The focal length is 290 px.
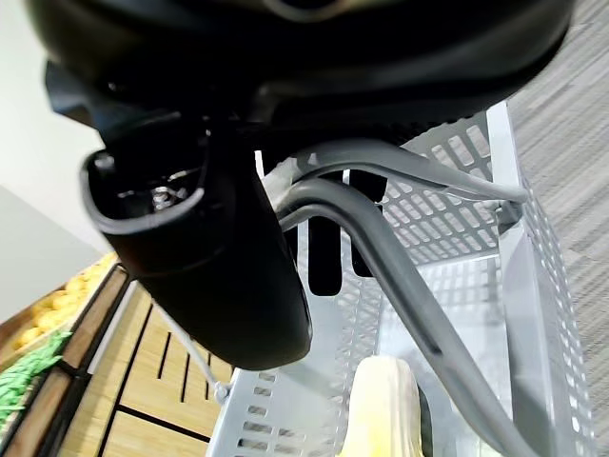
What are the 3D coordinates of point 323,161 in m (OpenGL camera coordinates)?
(0.005, 0.020, -0.075)

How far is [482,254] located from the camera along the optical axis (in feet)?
1.060

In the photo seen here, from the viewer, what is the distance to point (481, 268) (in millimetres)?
318

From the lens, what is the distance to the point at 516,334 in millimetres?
139

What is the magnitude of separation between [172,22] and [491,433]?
127 millimetres

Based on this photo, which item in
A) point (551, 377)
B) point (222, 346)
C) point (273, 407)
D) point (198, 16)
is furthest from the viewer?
point (273, 407)

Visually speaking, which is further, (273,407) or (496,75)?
(273,407)

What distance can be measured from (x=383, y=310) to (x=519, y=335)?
0.858 feet

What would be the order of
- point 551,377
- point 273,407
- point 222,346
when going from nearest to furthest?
1. point 222,346
2. point 551,377
3. point 273,407

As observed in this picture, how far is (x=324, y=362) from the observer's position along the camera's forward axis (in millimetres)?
299

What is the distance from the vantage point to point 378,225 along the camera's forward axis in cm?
7.5

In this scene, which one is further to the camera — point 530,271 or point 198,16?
point 530,271

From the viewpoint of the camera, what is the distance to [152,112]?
0.051 meters

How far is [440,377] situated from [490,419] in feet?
0.073

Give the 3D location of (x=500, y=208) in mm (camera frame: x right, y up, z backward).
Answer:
(119, 18, -174)

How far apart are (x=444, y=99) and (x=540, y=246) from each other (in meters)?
0.169

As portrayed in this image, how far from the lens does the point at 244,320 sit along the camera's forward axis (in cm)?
6.6

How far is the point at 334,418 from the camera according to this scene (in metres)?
0.305

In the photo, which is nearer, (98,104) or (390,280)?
(98,104)

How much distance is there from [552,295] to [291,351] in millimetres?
159

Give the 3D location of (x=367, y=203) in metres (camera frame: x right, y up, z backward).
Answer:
(0.017, 0.009, -0.075)

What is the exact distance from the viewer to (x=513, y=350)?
0.446 feet

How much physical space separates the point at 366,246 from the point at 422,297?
0.021 meters
